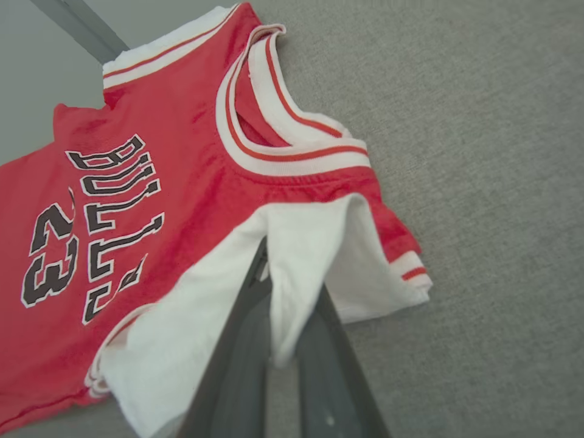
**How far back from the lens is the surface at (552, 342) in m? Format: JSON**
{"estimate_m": 0.116}

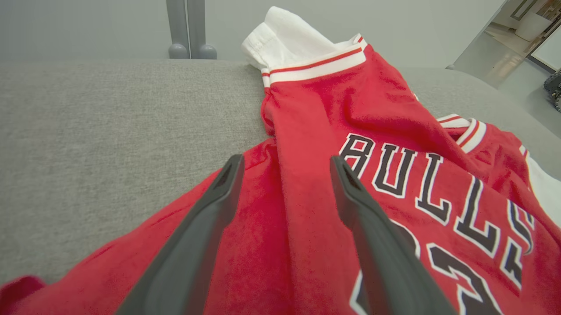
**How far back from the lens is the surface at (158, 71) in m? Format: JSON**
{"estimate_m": 0.210}

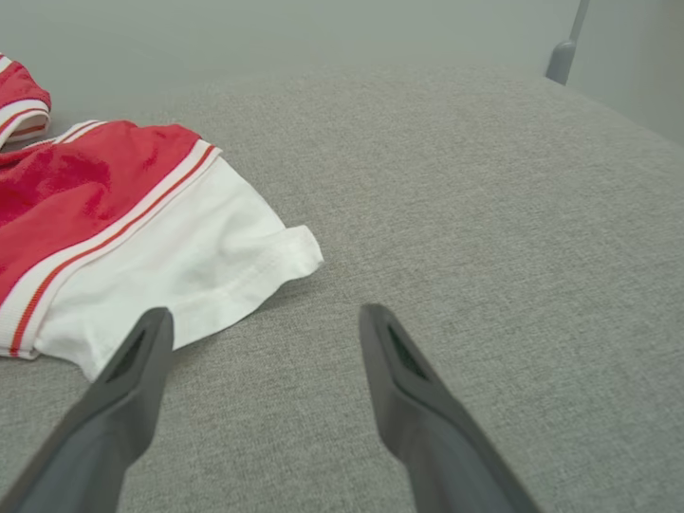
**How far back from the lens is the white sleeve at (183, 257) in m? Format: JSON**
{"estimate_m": 0.186}

